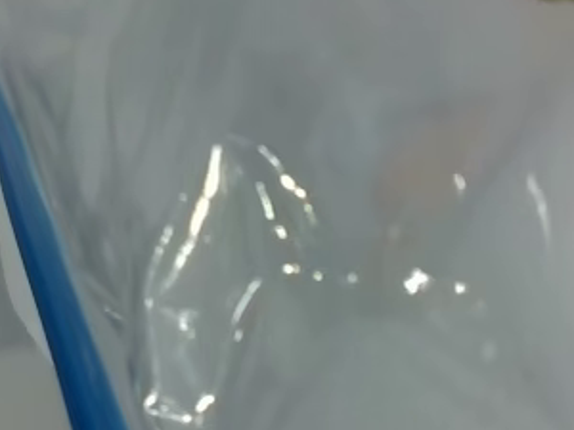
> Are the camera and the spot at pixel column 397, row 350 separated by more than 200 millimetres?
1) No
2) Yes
2)
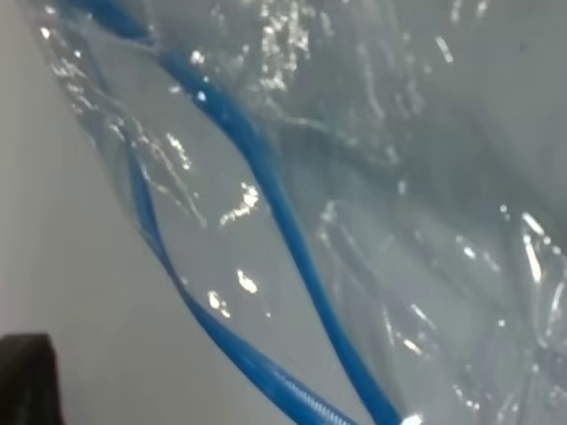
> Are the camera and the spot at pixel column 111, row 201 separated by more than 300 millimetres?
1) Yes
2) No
1)
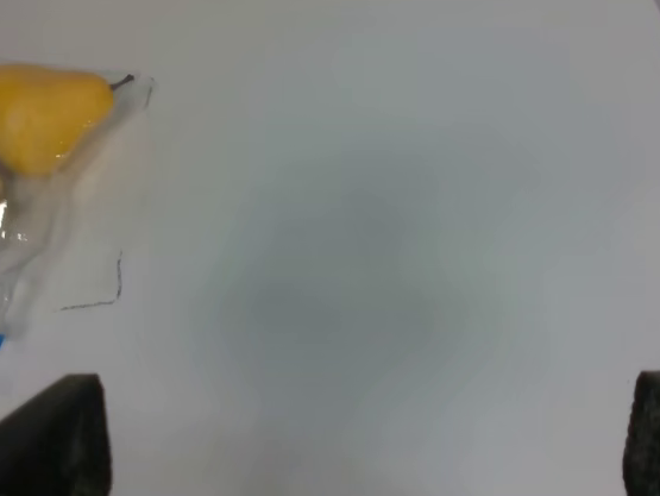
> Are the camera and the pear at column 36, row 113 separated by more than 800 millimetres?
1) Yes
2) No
2)
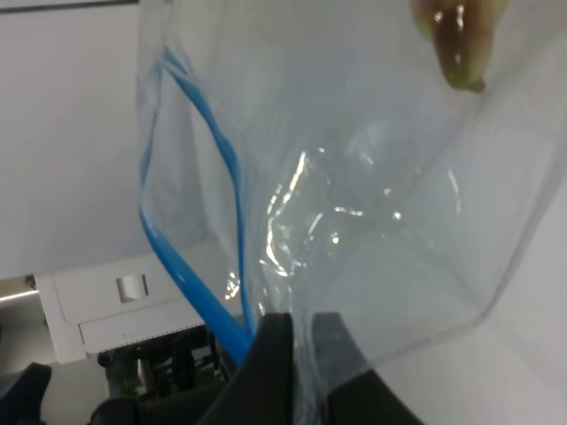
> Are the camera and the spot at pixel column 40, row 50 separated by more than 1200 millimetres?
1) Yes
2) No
2)
